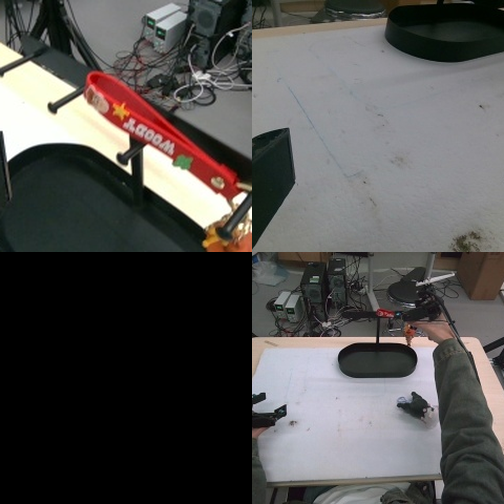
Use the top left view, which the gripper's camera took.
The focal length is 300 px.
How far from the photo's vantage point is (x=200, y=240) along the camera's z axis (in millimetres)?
312

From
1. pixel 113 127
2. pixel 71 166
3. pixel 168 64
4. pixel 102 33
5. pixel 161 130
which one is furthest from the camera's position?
pixel 102 33

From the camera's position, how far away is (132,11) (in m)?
1.99

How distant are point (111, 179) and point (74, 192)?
4.8cm

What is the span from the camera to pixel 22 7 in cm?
200.7

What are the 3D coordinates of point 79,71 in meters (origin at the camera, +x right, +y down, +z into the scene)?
(-0.035, -0.041, 0.223)

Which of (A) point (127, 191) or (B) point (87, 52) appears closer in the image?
(A) point (127, 191)

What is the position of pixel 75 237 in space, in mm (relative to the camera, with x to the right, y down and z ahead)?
(-56, 124, 325)

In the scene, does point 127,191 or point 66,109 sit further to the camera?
point 66,109

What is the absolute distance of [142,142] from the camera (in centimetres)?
17.6

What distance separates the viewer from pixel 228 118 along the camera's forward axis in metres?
1.35

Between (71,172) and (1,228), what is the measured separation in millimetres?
104

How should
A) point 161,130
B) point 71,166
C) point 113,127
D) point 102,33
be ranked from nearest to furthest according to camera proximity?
point 161,130
point 71,166
point 113,127
point 102,33

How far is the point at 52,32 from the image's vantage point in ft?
4.60

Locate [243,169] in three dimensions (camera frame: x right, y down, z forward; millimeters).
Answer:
(62, 23, 159)

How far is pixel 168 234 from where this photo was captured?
12.82 inches

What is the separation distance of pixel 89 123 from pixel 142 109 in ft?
0.88

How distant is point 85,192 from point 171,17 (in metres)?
1.46

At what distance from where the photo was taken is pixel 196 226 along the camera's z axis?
12.09 inches

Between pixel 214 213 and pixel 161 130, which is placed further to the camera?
pixel 214 213

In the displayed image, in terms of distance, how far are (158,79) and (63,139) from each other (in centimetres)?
110.8

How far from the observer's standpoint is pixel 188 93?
56.42 inches

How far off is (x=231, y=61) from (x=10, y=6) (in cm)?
112.4
